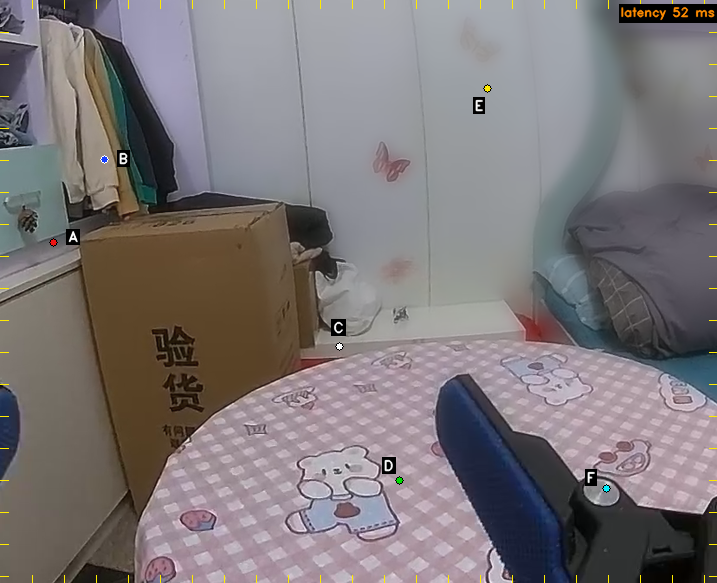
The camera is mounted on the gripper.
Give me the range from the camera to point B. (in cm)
126
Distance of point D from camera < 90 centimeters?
yes
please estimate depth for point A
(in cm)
119
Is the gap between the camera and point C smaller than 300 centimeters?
yes
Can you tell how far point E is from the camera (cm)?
166
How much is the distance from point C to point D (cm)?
115
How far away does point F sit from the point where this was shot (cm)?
8
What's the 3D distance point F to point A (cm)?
138
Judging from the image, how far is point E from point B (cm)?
123
